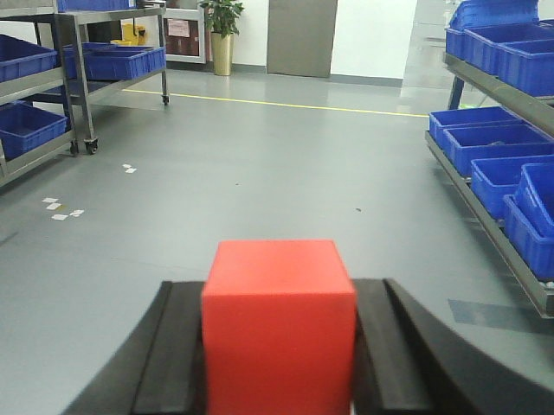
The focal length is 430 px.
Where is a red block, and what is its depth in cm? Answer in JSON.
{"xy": [280, 297], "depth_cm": 8.7}
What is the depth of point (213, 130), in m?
3.431
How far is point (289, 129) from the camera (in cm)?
354.6
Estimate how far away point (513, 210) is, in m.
1.569
